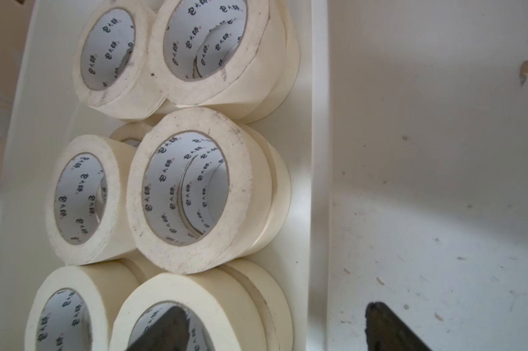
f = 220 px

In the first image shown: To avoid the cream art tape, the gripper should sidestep right.
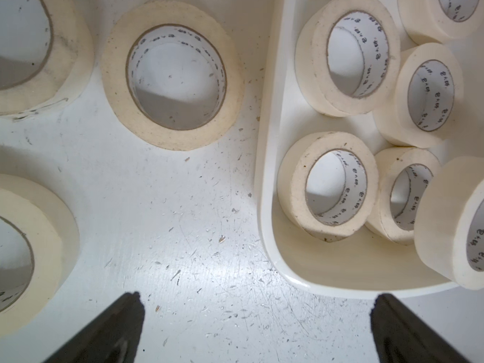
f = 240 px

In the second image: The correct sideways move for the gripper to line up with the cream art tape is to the right.
